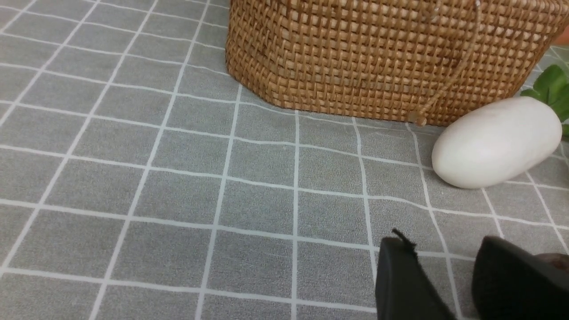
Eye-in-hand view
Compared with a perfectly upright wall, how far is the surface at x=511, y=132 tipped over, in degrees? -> 69
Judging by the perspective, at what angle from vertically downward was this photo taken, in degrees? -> 46
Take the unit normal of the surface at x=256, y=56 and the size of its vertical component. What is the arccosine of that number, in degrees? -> 89
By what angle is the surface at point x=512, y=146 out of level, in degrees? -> 42
